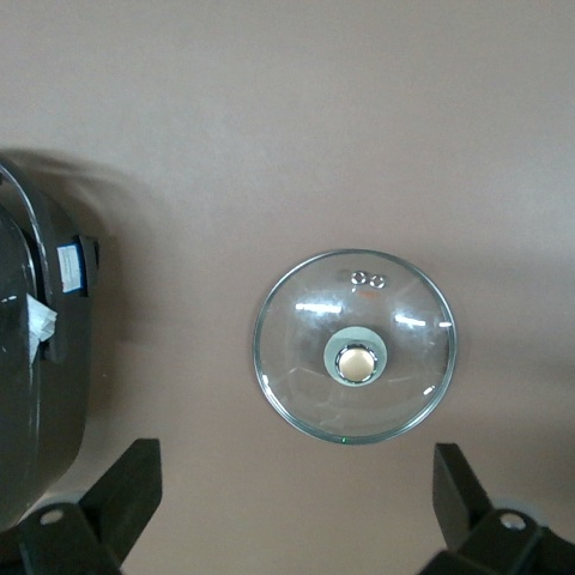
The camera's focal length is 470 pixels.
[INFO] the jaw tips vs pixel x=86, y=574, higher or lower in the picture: higher
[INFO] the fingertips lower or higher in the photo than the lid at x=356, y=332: lower
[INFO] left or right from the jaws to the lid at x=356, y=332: right
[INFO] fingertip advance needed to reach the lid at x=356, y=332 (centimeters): 36.1
